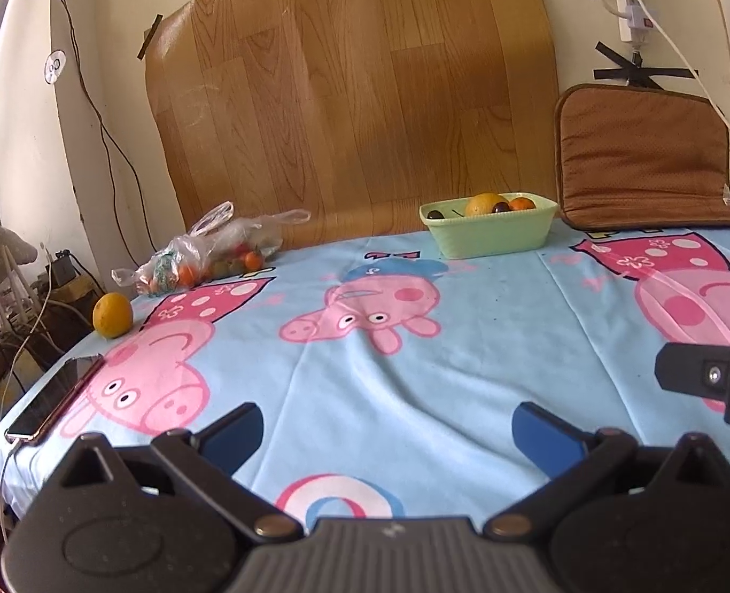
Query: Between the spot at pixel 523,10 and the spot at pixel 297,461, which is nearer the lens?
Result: the spot at pixel 297,461
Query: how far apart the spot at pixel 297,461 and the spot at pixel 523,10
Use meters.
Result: 0.692 m
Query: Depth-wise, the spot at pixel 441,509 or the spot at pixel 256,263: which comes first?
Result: the spot at pixel 441,509
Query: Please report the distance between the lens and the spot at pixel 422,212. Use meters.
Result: 0.560 m
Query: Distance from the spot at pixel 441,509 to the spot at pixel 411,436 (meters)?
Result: 0.058 m
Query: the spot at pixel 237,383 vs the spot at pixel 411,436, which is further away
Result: the spot at pixel 237,383
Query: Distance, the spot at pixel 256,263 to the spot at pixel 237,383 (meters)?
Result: 0.338 m
